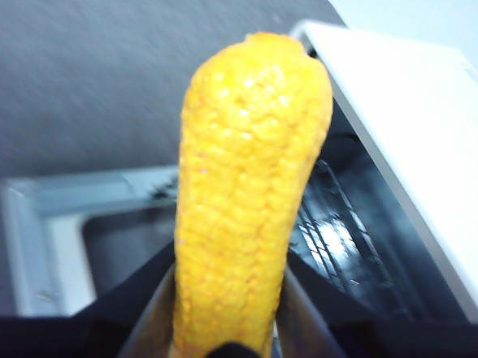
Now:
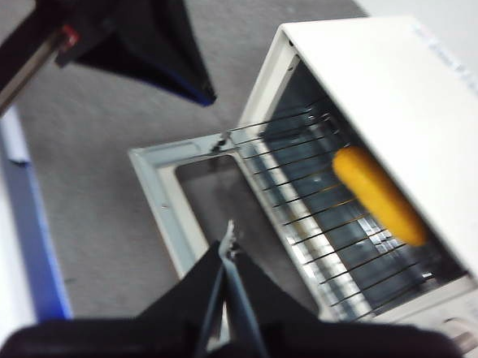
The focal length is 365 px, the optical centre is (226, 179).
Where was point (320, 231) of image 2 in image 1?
hidden
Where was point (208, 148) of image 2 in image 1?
[148, 191]
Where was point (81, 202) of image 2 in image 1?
out of view
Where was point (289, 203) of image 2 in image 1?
hidden
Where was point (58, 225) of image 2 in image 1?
out of view
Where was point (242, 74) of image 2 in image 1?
hidden
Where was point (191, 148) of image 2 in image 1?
[120, 190]
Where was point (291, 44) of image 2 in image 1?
[313, 54]
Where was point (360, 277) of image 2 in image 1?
out of view
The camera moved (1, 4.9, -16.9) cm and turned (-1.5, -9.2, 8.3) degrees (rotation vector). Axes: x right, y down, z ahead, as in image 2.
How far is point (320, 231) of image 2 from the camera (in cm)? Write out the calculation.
Match in image 1: hidden, so can't triangulate
Depth by eye ≈ 47.7 cm
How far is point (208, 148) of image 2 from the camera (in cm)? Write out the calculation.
Match in image 1: (148, 191)
Lens distortion: small
With the camera's turn undone = (148, 191) rotated by (1.5, 9.2, -8.3) degrees = (209, 188)
Shift in y = 188 - 148 = 40 px
Pixels from centre = 188 - 179 = 9 px
Depth = (focal length * move down - pixels from centre * move ahead) / shift = (365 * 4.9 - 9 * (-16.9)) / 40 = (1788.5 - (-152.1)) / 40 = 1940.6 / 40 = 48.5 cm
